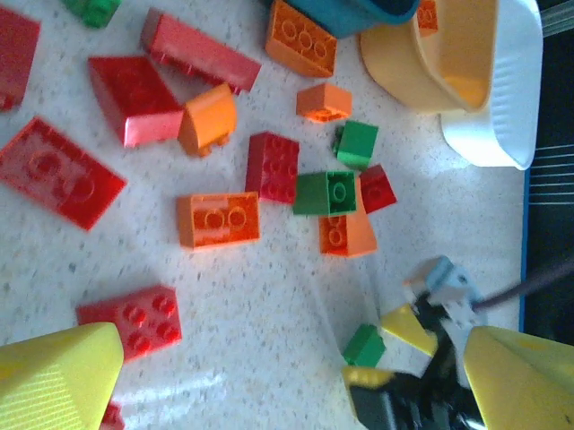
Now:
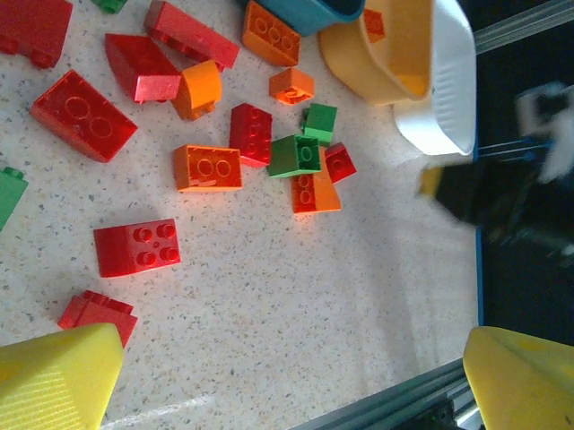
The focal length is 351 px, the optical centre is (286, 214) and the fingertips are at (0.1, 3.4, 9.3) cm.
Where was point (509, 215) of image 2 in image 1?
out of view
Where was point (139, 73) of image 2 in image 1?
[128, 114]
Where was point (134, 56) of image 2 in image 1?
[123, 88]
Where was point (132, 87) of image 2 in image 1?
[120, 129]
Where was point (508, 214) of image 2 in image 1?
out of view
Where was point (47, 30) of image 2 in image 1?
[5, 62]
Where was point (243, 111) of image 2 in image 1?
[264, 143]
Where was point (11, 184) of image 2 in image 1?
out of view
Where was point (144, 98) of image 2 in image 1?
[137, 141]
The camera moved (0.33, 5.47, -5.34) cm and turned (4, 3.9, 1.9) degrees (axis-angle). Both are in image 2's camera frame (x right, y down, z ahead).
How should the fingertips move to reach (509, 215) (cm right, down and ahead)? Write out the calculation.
In image 1: out of view, so can't triangulate
Depth ~ 27.7 cm
Right of the camera ~ 17.8 cm
Down from the camera ~ 0.1 cm
Offset = (right, down, depth) - fingertips = (17.8, 0.1, 27.7) - (0.1, 3.4, 9.3) = (17.7, -3.3, 18.4) cm
Between the fingers? no
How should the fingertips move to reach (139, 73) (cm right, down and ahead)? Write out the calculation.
In image 1: (128, 114)
Lens distortion: small
With the camera's turn undone = (128, 114) rotated by (-4, -3.9, -1.9) degrees = (98, 143)
Shift in y = 143 - 73 = 70 px
Pixels from centre = 143 - 214 = -71 px
Depth = (focal length * move down - pixels from centre * move ahead) / shift = (351 * 5.47 - (-71) * (-5.34)) / 70 = (1919.97 - 379.14) / 70 = 1540.83 / 70 = 22.0 cm
Right of the camera ~ -9.4 cm
Down from the camera ~ -8.9 cm
Offset = (right, down, depth) - fingertips = (-9.4, -8.9, 22.0) - (0.1, 3.4, 9.3) = (-9.5, -12.3, 12.7) cm
Between the fingers? no
